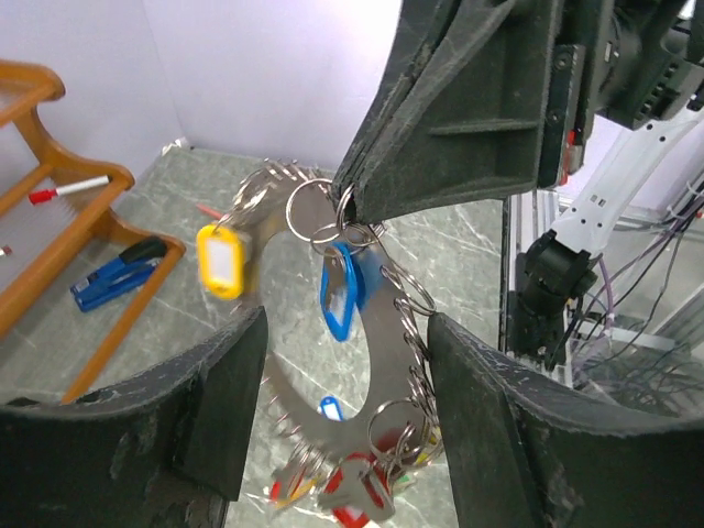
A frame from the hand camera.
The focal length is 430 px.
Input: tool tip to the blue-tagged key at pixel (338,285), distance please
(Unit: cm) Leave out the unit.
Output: 1.4
